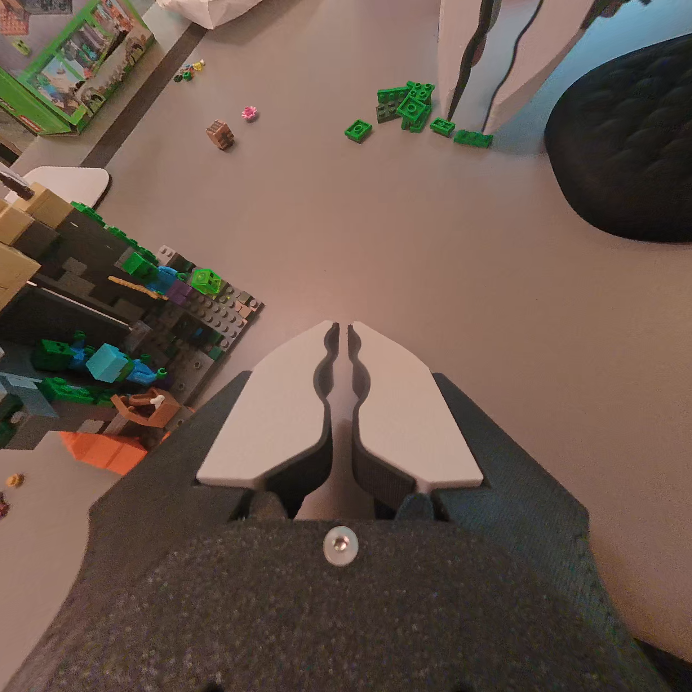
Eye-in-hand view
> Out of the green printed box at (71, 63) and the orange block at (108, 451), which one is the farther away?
The green printed box is the farther one.
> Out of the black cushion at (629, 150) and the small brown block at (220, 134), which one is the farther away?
The small brown block is the farther one.
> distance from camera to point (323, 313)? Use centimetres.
Roughly 18.2 cm.
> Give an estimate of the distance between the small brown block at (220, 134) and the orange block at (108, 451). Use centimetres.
Around 26.6 cm.
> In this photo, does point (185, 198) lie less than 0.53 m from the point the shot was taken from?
Yes.
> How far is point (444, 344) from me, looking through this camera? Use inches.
Approximately 6.1 in.
